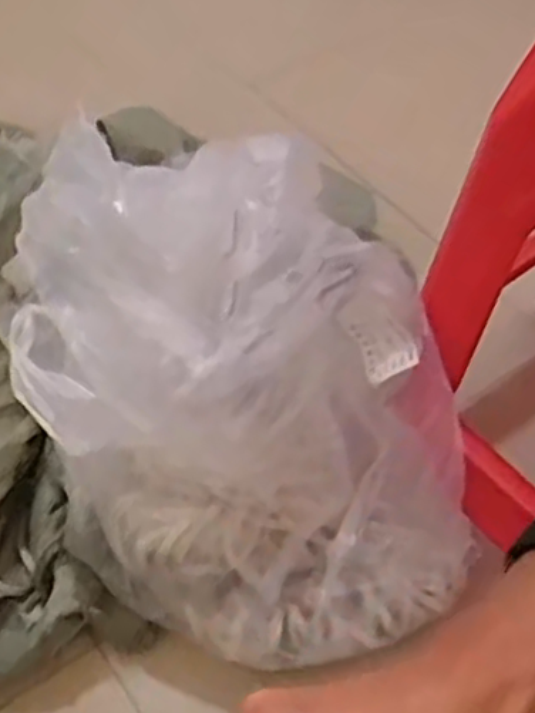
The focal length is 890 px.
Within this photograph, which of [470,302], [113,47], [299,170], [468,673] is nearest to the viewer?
[468,673]

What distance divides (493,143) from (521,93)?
0.116 feet

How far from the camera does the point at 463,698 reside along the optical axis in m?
0.265

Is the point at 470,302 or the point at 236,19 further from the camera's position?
the point at 236,19

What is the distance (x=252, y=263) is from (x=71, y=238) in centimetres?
14.3

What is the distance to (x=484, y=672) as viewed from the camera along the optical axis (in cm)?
27.2

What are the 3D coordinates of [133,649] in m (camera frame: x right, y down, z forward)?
(-0.123, 0.268, 0.798)

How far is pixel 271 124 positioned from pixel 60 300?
65.9 cm

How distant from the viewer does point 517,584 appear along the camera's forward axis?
0.299 metres

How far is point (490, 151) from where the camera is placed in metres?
0.593

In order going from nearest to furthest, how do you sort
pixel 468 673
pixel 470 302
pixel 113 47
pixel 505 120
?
pixel 468 673, pixel 505 120, pixel 470 302, pixel 113 47

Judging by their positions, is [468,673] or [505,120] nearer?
[468,673]

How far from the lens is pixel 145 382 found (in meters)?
0.658

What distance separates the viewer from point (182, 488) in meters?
0.747

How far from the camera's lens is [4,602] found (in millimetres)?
790

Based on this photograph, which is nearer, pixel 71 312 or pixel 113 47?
pixel 71 312

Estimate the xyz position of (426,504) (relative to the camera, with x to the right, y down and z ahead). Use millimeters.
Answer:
(134, 126, 760)

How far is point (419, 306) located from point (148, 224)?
217 millimetres

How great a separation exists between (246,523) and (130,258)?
0.792 ft

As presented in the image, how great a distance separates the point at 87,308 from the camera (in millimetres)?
700

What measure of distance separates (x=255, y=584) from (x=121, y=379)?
21.3 centimetres

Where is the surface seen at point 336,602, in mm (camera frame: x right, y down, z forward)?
(57, 206, 740)

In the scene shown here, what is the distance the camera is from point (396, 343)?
2.303ft
